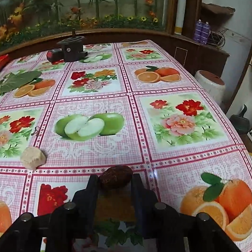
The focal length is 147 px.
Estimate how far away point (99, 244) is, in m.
0.088
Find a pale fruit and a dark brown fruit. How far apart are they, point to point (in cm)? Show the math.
Pale fruit: at (33, 157), depth ~ 12.5 cm
Dark brown fruit: at (115, 176), depth ~ 11.2 cm
Offset across the image ~ 7.9 cm
Depth offset = 12.5 - 11.2 = 1.3 cm
Total distance = sqrt(offset across the image**2 + depth offset**2) = sqrt(7.9**2 + 1.3**2) = 8.0 cm
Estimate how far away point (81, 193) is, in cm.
9.1
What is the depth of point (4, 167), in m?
0.126
